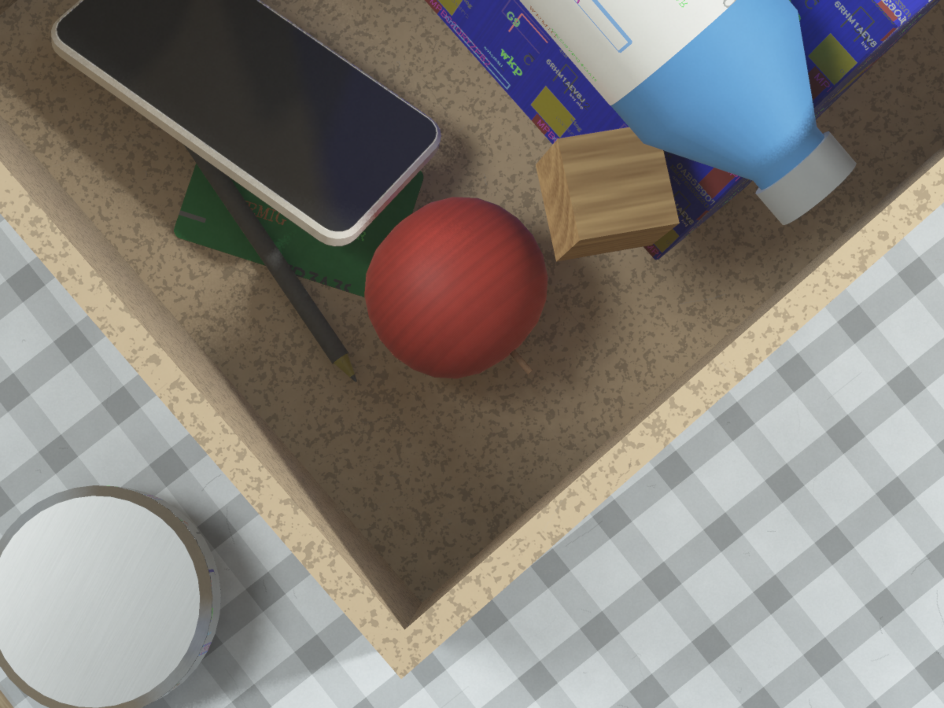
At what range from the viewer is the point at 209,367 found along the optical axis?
28.58 inches

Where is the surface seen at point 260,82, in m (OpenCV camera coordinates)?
(-0.079, -0.102, 0.769)

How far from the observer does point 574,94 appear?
743 millimetres

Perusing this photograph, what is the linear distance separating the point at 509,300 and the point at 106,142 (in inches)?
7.10

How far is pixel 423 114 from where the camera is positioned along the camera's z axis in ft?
2.541

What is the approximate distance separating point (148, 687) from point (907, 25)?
0.355 m

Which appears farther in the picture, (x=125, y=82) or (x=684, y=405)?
(x=125, y=82)

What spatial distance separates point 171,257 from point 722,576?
0.806 ft

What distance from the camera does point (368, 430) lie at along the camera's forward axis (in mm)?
786

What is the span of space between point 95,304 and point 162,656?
0.215 metres

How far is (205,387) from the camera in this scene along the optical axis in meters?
0.613

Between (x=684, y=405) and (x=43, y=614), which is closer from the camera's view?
(x=684, y=405)

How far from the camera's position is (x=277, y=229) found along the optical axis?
792mm

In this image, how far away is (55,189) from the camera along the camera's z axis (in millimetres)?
732

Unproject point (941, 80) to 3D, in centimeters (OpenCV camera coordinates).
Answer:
(18.3, -10.7, 79.9)

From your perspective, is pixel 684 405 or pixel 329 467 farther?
pixel 329 467

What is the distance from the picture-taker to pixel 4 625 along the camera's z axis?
0.747 meters
